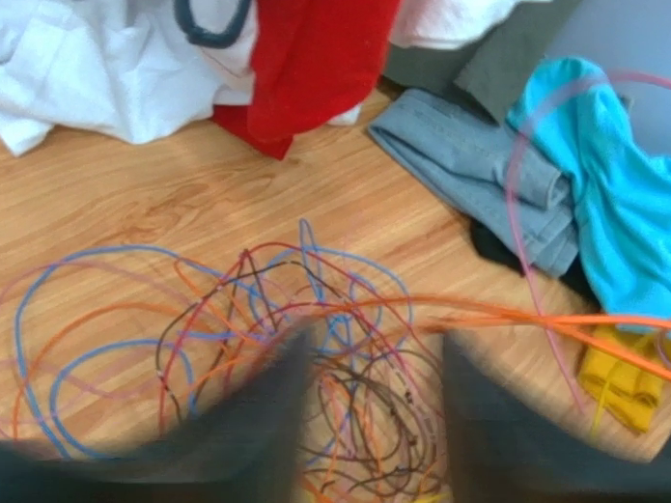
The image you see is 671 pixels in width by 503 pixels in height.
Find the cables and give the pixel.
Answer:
(185, 323)

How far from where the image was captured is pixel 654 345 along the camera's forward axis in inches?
20.56

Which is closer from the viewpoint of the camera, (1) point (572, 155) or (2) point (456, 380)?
(2) point (456, 380)

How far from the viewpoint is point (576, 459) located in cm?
6.8

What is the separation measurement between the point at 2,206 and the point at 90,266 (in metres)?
0.068

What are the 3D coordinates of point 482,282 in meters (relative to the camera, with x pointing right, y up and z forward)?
(0.125, -0.026, 0.523)

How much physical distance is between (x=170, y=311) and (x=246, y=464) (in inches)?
14.01

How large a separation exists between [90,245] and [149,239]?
0.122 ft

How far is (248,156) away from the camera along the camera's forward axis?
508mm

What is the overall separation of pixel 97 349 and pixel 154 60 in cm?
23.3

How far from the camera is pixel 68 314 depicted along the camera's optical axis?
385mm

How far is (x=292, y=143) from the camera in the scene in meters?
0.534

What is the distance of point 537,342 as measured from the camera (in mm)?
507

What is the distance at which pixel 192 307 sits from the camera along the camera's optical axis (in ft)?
1.369

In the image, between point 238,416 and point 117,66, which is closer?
point 238,416

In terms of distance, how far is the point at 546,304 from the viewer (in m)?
0.536

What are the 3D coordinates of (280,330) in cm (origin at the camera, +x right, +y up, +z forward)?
(-3.7, -5.4, 42.9)
